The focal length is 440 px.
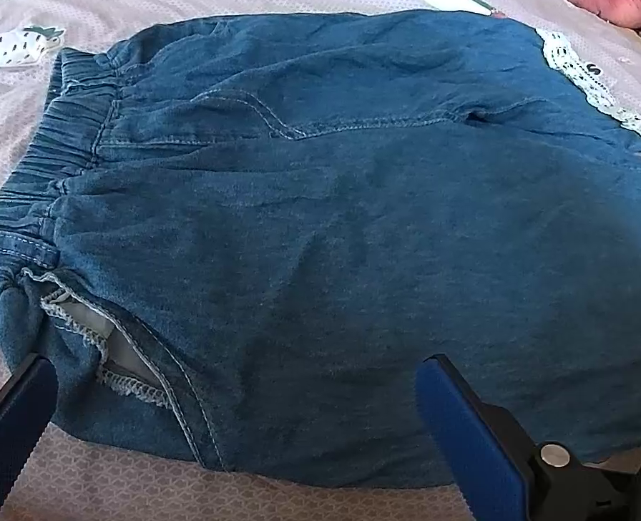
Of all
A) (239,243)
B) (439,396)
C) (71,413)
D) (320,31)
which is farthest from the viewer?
(320,31)

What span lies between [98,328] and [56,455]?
0.051 metres

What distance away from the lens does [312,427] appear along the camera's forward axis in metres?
0.137

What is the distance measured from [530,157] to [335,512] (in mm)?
230

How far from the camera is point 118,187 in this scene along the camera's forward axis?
0.169m

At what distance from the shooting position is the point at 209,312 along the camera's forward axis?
0.143 meters

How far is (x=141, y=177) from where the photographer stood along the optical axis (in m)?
0.177

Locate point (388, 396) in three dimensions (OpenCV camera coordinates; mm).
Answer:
(25, 47, 149)

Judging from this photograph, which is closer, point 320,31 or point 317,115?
point 317,115

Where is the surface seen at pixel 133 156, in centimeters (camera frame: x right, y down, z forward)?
(-8.5, -4.8, 18.6)

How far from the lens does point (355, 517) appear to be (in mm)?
137

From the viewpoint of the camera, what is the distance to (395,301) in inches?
6.78

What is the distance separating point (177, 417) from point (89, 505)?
4.8cm

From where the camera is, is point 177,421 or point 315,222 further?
point 315,222

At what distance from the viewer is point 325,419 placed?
139 millimetres

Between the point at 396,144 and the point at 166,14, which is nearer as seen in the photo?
the point at 396,144

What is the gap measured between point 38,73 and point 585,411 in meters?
0.383

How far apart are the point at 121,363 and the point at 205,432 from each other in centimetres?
3.6

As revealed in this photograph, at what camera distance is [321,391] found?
0.473 feet

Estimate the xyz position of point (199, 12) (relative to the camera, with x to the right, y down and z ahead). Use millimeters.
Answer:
(-99, -220, 334)

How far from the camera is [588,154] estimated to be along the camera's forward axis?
0.910ft

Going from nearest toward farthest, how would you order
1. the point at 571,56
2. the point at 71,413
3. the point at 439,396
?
the point at 439,396 < the point at 71,413 < the point at 571,56

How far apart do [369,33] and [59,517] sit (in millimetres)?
372
